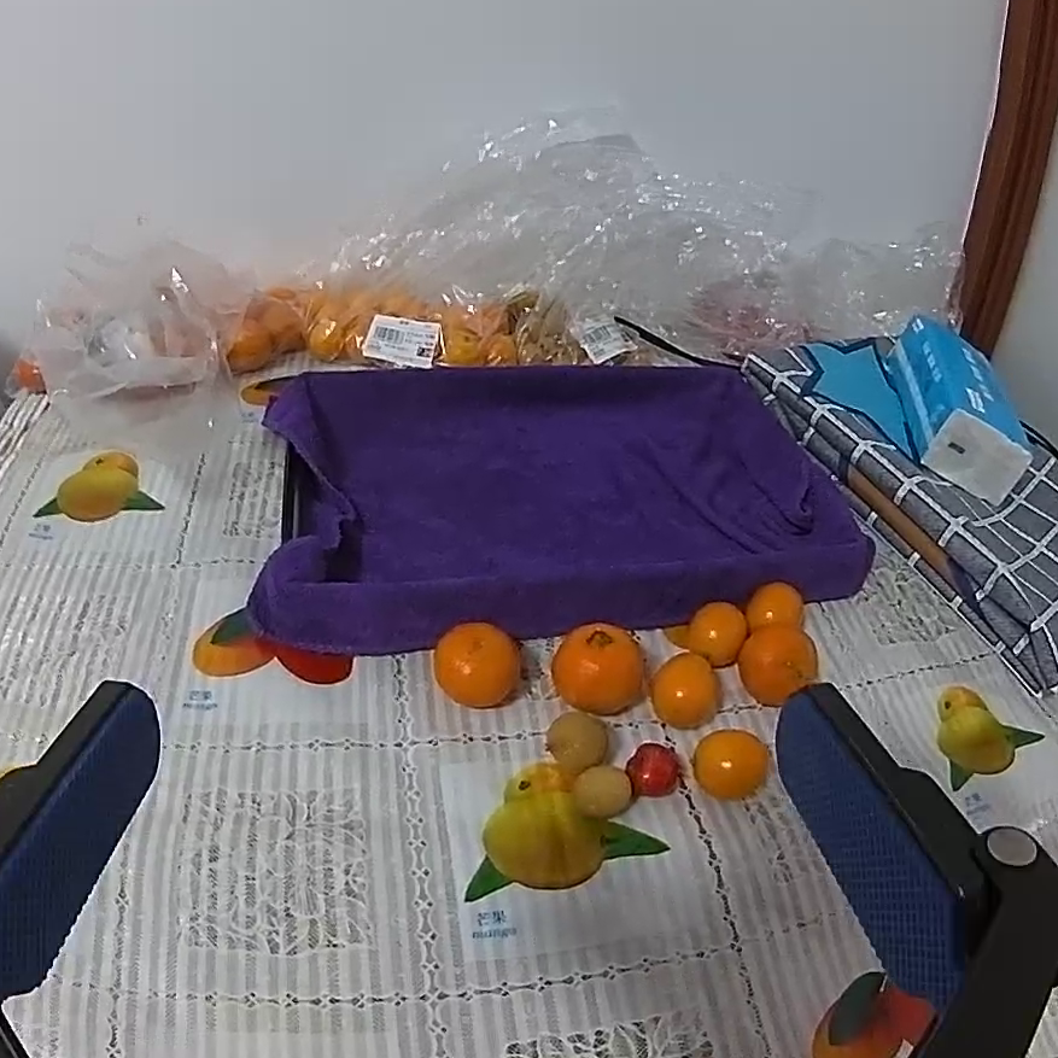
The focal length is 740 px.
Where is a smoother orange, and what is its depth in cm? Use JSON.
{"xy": [600, 660], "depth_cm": 32.1}
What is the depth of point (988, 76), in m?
0.564
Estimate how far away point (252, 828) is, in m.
0.275
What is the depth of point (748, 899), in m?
0.255
